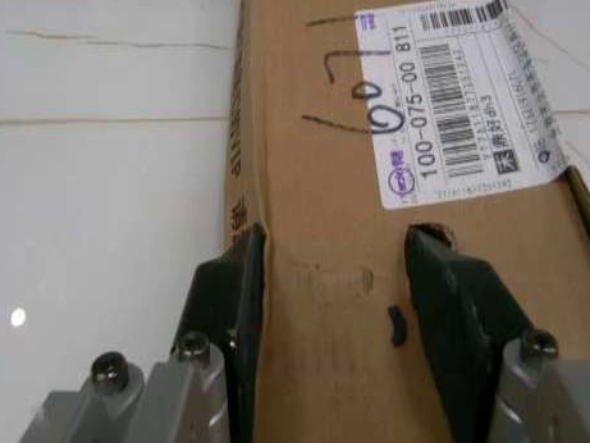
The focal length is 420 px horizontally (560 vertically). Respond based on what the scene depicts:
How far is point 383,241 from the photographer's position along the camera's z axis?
162mm

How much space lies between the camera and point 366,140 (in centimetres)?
17.0

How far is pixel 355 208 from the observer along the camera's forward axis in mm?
164

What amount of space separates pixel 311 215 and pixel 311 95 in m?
0.044

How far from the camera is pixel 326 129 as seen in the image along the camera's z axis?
0.176 metres

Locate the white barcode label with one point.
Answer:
(458, 92)

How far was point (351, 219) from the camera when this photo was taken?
6.40 inches

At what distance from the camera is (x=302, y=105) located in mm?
181

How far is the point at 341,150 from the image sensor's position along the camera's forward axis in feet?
0.562

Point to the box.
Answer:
(356, 264)

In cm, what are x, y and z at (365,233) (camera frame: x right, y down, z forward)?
(2.7, 0.4, 16.1)

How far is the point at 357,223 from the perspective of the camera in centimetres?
16.2

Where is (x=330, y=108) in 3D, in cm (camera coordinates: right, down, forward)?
(1.5, -3.6, 17.9)
